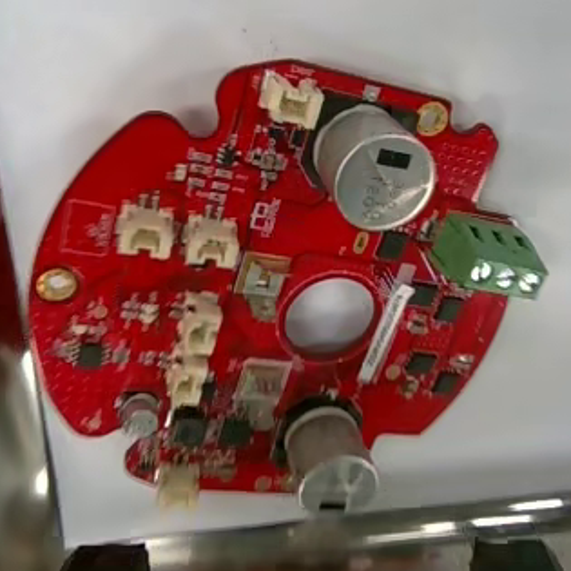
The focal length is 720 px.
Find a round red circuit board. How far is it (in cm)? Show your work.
Position in the image: (225, 283)
Opposite edges: (125, 468), (416, 93)
Size in pixels = √((416 − 125)² + (468 − 93)²) = 475 px
Physical size ≈ 9.1 cm
Distance = focal length × physical size / size in pixels = 720 × 9.1 / 475 = 13.8 cm
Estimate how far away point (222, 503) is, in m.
0.158
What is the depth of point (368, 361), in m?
0.144
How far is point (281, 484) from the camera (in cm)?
15.3
